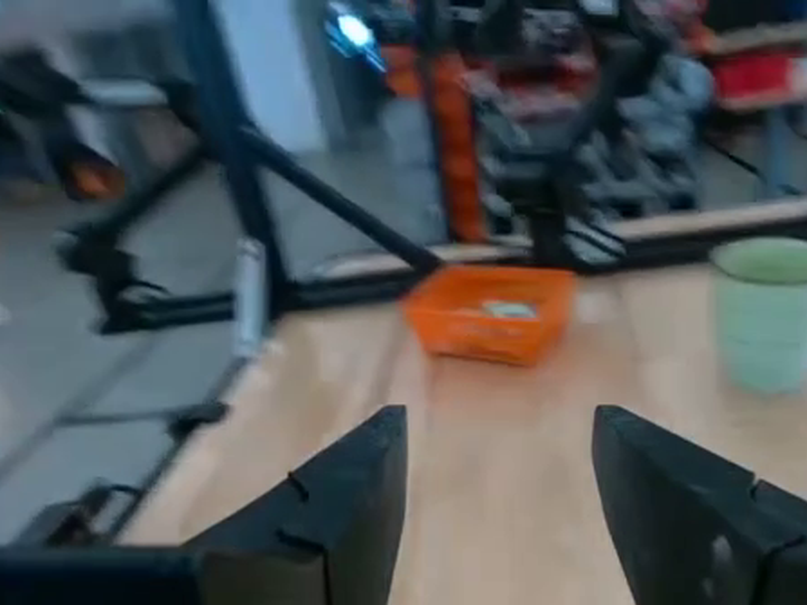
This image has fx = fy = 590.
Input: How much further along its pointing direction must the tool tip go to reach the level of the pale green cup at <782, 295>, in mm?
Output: 291 mm from the fingertips.
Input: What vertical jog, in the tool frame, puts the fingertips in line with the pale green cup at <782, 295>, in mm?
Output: Move the gripper 65 mm down.
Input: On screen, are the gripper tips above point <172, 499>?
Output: Yes.
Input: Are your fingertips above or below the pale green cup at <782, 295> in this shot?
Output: The fingertips appear below the pale green cup at <782, 295> in the shot.
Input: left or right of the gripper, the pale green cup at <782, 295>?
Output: Right, as far as I can tell.
